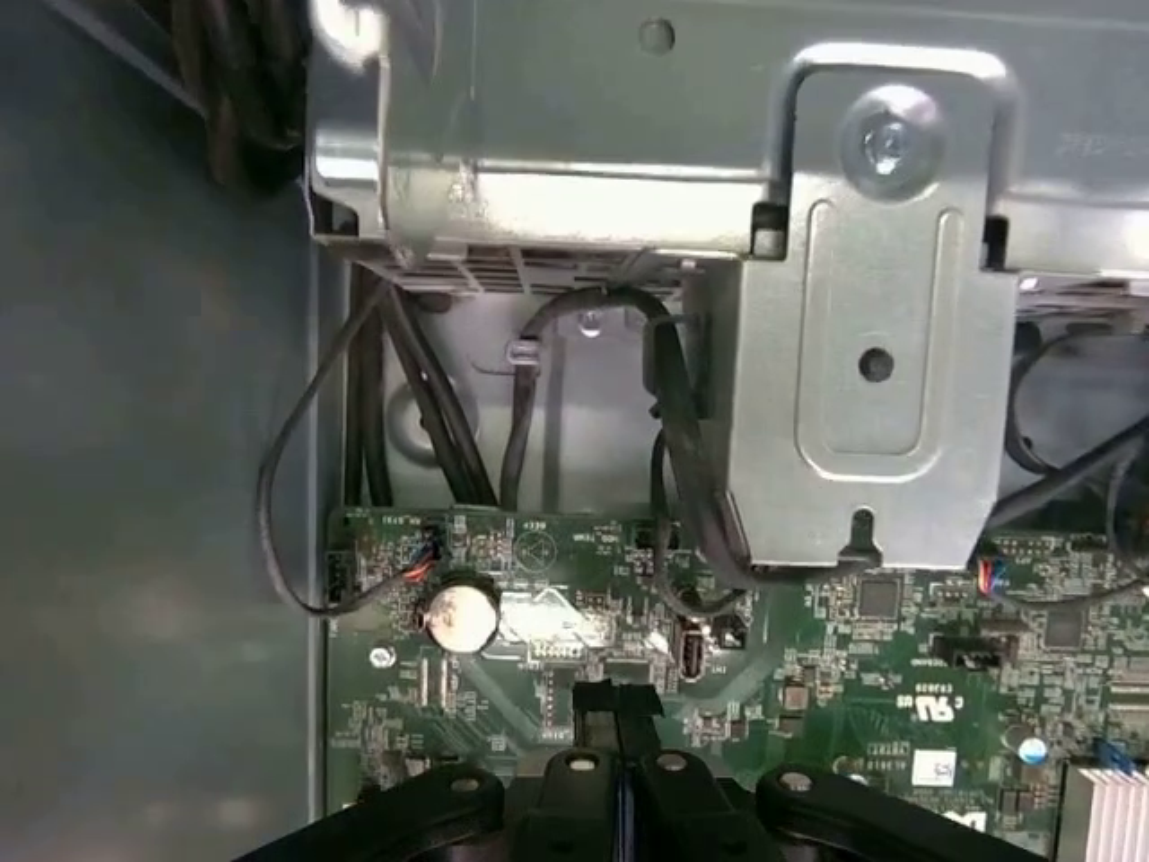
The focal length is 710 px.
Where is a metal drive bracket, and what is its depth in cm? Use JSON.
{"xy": [859, 372], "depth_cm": 12.3}
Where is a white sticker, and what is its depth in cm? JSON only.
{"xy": [936, 764], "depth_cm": 22.0}
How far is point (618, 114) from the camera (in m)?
0.12
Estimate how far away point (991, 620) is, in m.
0.21
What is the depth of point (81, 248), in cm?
10.1
